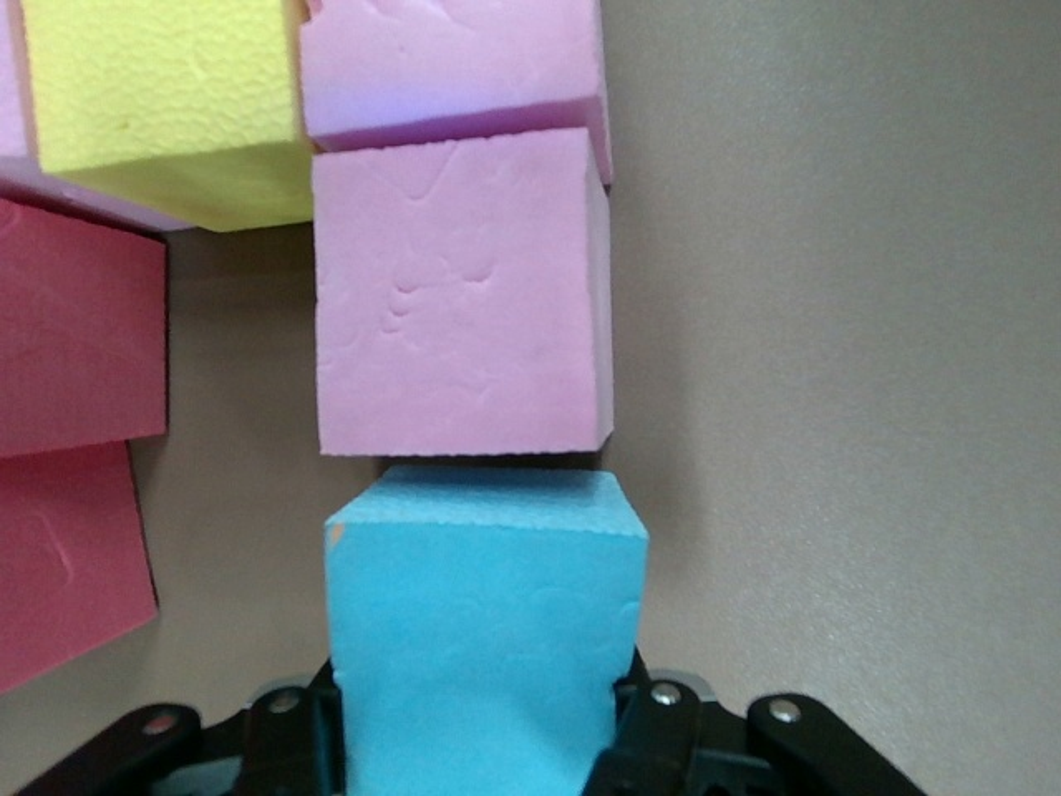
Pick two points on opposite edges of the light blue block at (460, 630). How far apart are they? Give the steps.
Actual size ~ 5.4 cm
Edges: (332, 630), (635, 630)
Size in the image = 635 - 332 = 303 px
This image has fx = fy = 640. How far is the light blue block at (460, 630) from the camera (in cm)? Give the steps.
Distance from the camera = focal length * actual size / size in the image = 640 * 5.4 / 303 = 11.4 cm
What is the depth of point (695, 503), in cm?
17.9
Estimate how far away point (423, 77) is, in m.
0.127
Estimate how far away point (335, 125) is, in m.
0.131
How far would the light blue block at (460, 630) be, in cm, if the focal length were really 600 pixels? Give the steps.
Distance from the camera = focal length * actual size / size in the image = 600 * 5.4 / 303 = 10.7 cm
